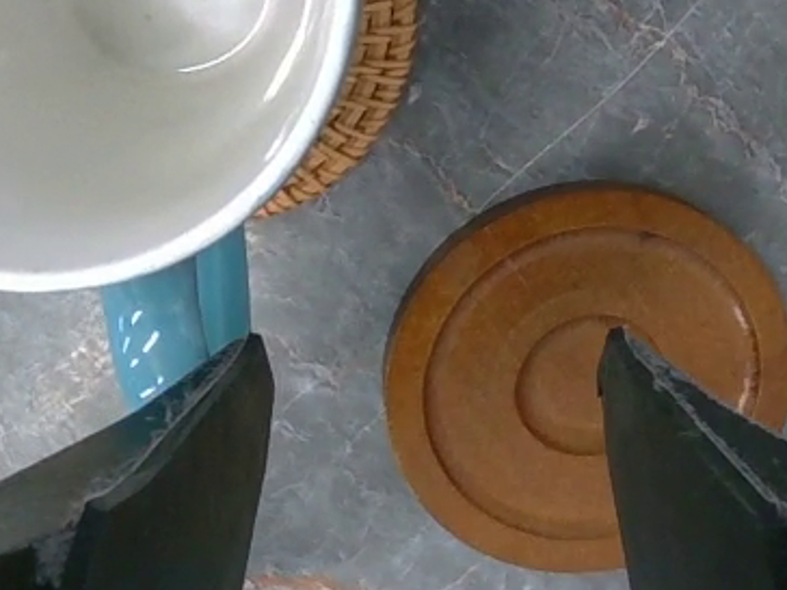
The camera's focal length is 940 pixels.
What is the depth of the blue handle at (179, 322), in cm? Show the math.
Actual size ~ 2.3 cm
Edge pixels: (112, 352), (247, 292)
Size in the image = sqrt((247 - 112)**2 + (352 - 292)**2) = 148 px
Depth = focal length * actual size / size in the image = 940 * 2.3 / 148 = 14.6 cm
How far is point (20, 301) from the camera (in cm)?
23.6
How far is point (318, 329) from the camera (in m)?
0.245
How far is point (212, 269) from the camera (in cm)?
14.7
